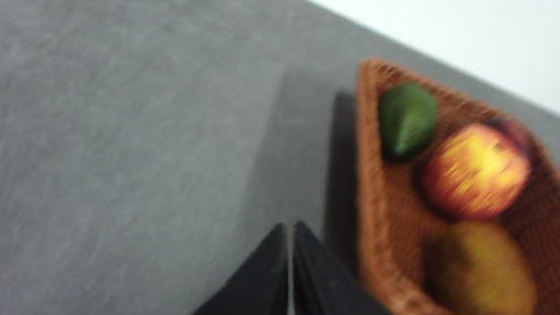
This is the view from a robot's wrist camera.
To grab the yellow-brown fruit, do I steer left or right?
right
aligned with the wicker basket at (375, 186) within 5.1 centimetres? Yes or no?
no
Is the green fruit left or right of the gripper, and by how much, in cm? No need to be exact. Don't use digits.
right by ten centimetres
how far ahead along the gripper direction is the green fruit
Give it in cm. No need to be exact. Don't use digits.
twenty-five centimetres
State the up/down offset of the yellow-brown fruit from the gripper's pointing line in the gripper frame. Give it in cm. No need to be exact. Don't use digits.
down by ten centimetres
